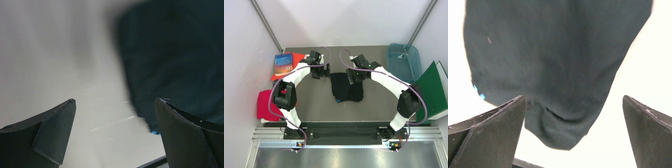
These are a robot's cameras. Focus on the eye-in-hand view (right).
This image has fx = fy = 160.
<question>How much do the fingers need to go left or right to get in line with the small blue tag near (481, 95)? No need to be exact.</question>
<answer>Left: 17 cm.</answer>
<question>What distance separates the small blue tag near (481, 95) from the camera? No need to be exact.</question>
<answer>28 cm.</answer>
